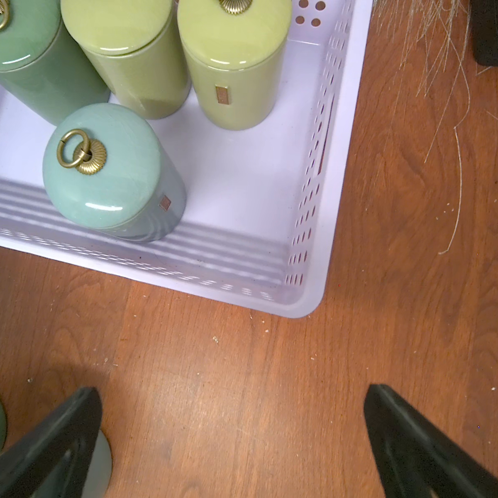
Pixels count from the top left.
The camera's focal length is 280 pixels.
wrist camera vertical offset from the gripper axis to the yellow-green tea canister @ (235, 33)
up by 122mm
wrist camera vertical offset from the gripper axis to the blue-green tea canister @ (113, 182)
up by 44mm
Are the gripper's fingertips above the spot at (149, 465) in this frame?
yes
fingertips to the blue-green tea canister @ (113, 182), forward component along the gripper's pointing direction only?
107mm
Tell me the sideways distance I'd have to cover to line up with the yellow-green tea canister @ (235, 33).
left by 3mm
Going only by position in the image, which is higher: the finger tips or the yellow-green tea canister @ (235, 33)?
the yellow-green tea canister @ (235, 33)
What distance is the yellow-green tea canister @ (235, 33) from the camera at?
182mm
